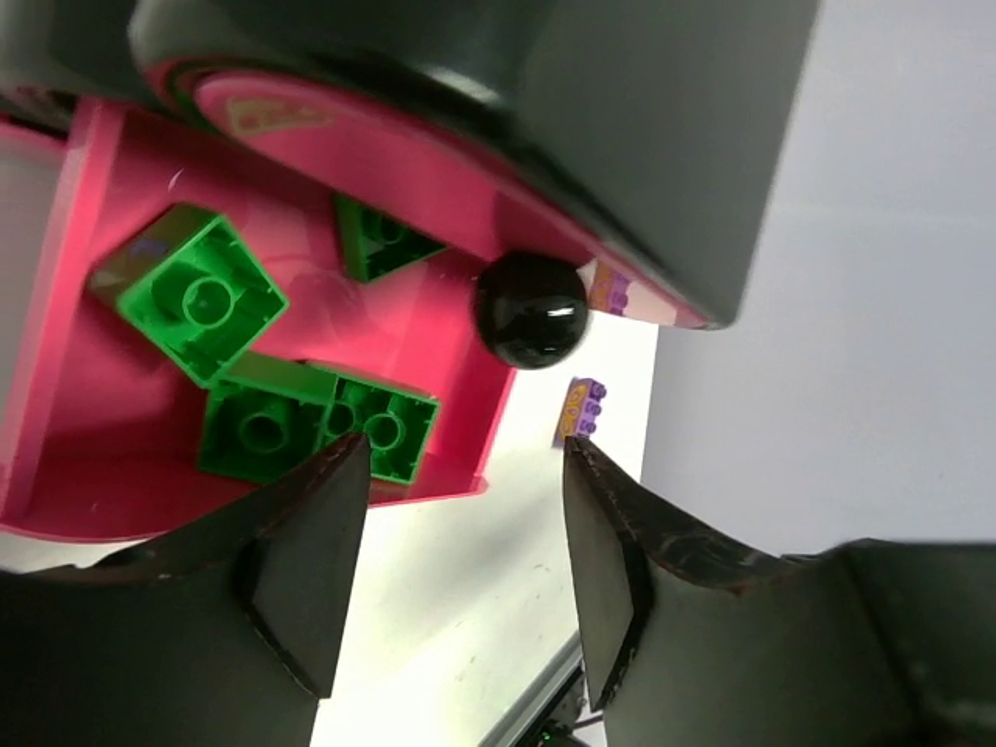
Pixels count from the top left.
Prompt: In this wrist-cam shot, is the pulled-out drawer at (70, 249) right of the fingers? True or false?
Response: False

